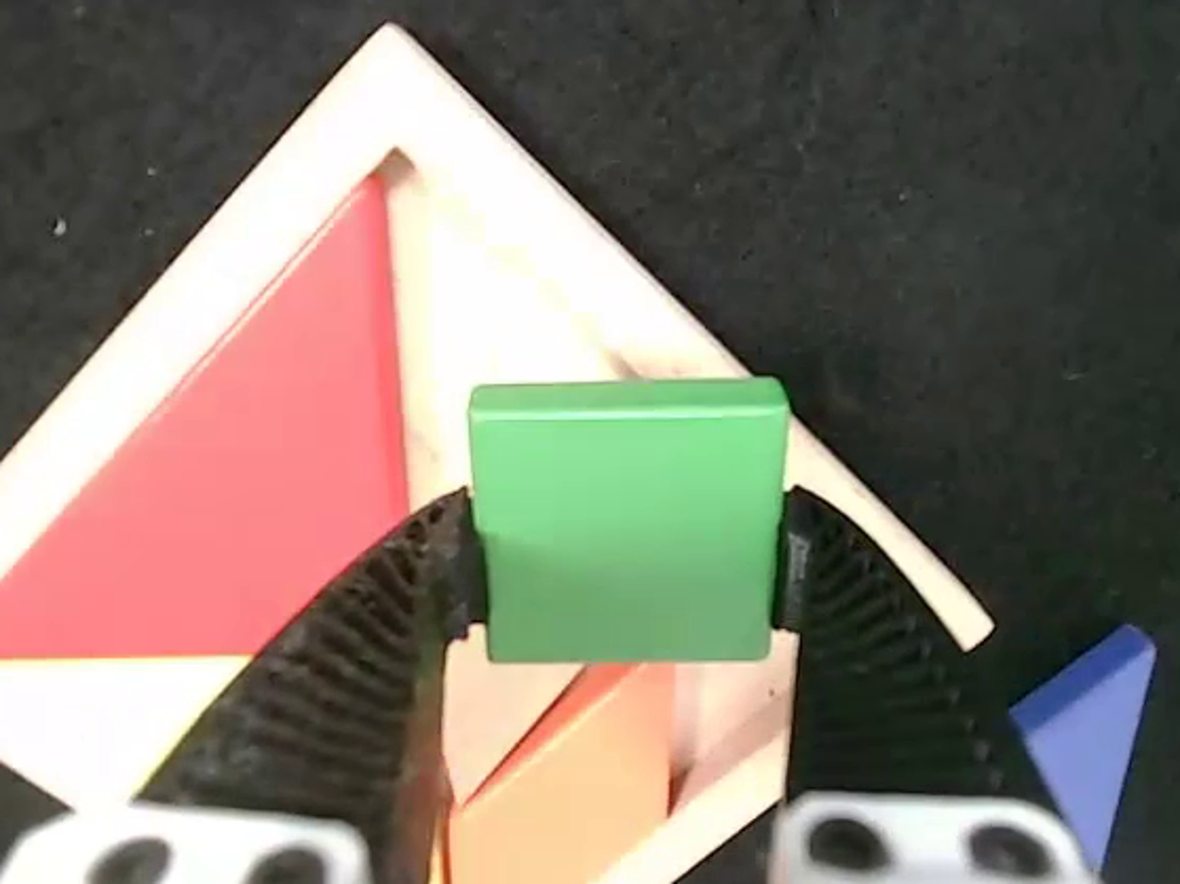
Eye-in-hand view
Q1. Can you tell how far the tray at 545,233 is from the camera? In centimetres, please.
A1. Roughly 13 centimetres from the viewpoint.

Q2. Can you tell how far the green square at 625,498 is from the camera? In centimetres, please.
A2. Roughly 12 centimetres from the viewpoint.

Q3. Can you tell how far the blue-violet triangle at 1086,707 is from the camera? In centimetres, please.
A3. Roughly 15 centimetres from the viewpoint.

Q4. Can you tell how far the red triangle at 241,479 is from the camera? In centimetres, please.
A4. Roughly 13 centimetres from the viewpoint.

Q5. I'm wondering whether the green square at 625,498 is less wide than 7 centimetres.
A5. yes

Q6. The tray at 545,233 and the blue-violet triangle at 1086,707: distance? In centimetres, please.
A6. 11 centimetres or so.

